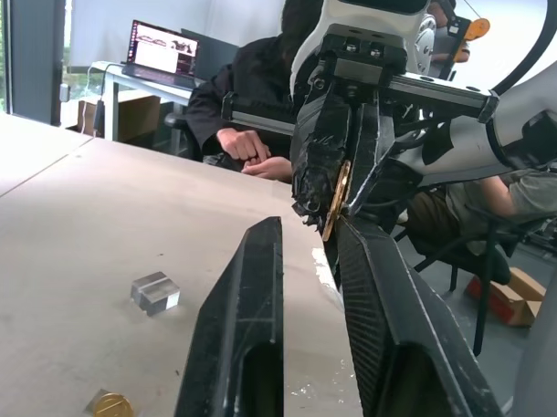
point (404, 16) observed depth: 15.3 cm
point (120, 325) farther than point (334, 133) by: 15.1 cm
depth at point (144, 277): 31.1 cm
